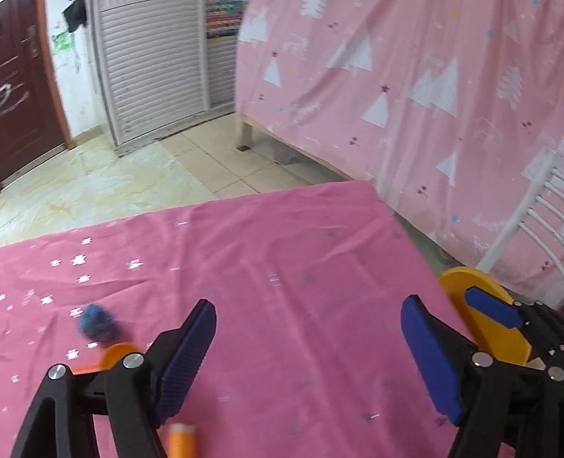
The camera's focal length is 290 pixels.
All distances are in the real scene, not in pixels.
The spot at (209, 262) and the spot at (539, 122) are 112.6 cm apart.
Behind the spot at (147, 271), at a greater camera distance, sits the spot at (312, 122), by 100.7 cm.
Measured from the camera, the spot at (166, 430) is 16.7 cm away.
The camera is separated from the spot at (539, 122) by 66.3 cm.
The scene depth at the spot at (359, 372) is 20.8 cm.
The spot at (278, 66) is at a depth of 126.0 cm.
Measured point to point, the spot at (359, 372) and the spot at (278, 66) are 139.5 cm apart.
The camera's distance to the spot at (209, 262) comes out to 28.1 cm.
